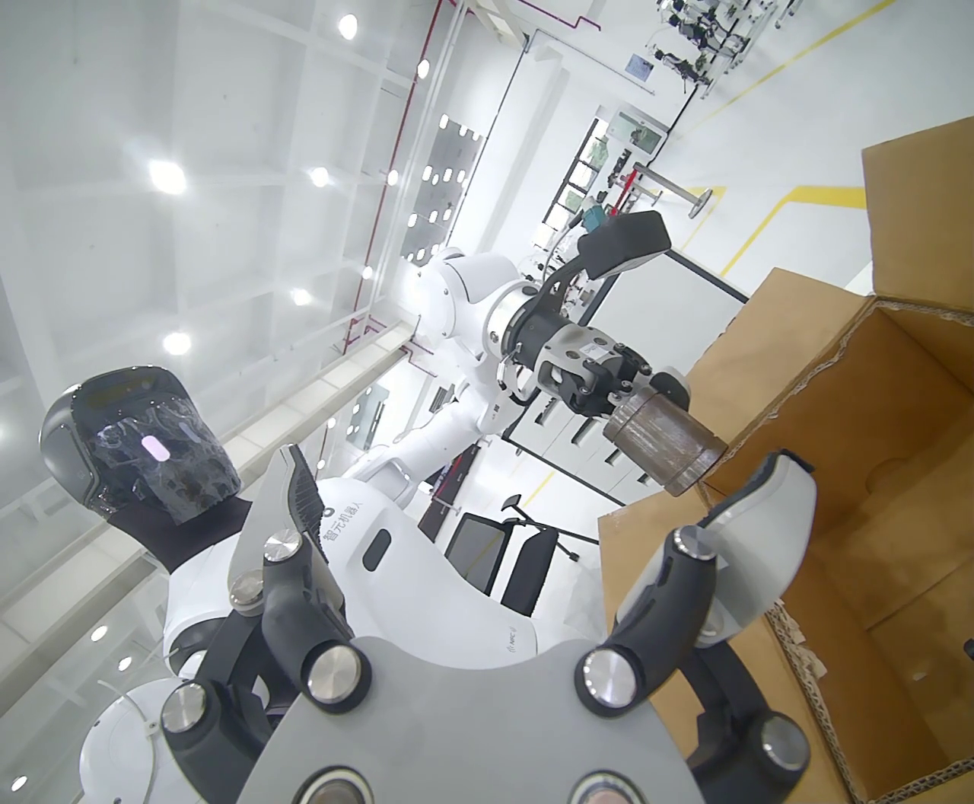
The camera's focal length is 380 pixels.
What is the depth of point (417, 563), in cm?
49.5
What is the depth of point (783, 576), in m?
0.076
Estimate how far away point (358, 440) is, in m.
6.211
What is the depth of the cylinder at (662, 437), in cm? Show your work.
Real size: about 5.0 cm
Edges: (639, 466), (685, 412)
Size in pixels = sqrt((685 - 639)^2 + (466 - 412)^2) = 71 px
Depth = focal length * real size / size in pixels = 380 * 5.0 / 71 = 26.8 cm
